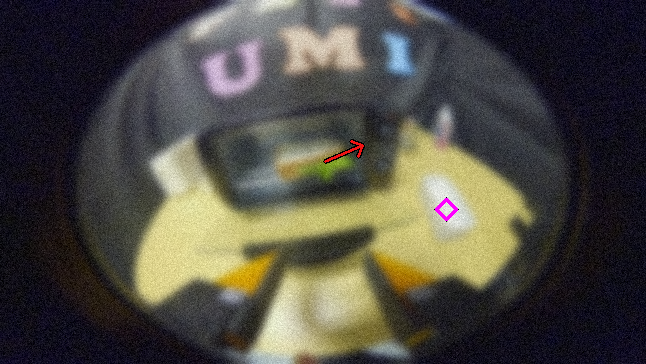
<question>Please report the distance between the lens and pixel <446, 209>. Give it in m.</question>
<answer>Roughly 0.27 m</answer>
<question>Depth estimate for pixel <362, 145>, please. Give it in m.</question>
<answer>Roughly 0.27 m</answer>
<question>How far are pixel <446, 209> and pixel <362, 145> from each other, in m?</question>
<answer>Roughly 0.22 m</answer>
